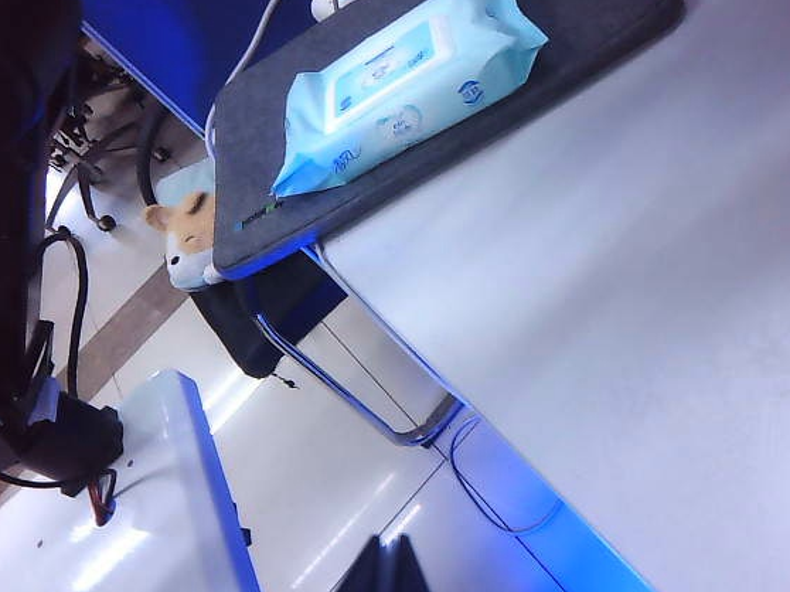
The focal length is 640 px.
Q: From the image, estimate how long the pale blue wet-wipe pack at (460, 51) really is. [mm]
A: 207
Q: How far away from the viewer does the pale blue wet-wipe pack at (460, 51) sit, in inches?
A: 17.7
